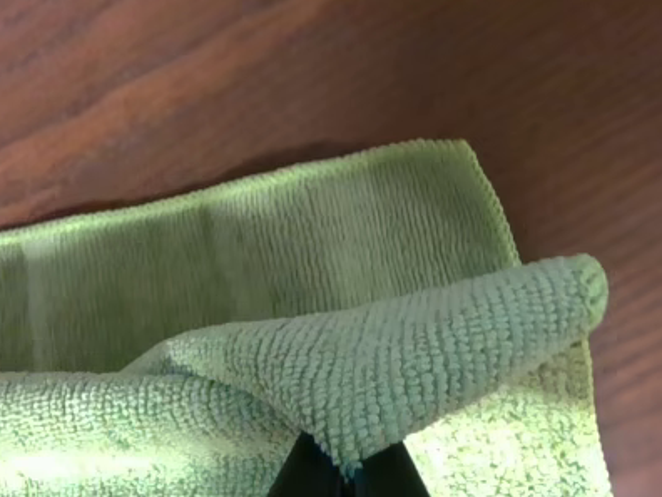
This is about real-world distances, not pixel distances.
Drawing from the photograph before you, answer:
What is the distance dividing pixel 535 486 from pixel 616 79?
0.115 m

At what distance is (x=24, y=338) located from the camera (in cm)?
19.2

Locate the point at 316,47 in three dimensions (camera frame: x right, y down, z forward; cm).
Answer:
(-0.4, -6.4, 17.3)

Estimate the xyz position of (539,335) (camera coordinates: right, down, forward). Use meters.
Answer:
(0.036, 0.015, 0.093)

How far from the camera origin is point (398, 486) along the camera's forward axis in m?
0.064

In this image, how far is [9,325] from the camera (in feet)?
0.635

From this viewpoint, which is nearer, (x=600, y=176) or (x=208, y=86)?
(x=600, y=176)

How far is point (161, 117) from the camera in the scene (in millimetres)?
183

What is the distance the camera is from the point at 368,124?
0.556 feet

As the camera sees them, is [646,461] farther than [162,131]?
No

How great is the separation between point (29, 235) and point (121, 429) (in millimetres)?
90

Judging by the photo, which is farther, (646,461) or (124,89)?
(124,89)

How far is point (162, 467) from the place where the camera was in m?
0.145

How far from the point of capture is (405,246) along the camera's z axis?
0.166m

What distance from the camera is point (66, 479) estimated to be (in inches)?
6.14

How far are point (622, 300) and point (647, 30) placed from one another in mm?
78

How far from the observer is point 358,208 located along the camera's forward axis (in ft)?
0.554

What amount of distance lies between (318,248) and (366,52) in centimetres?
6.3

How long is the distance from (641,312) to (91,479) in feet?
0.538

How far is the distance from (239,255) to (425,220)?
2.38 inches

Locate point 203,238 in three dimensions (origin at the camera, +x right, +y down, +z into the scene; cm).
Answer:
(-4.2, -0.3, 17.9)
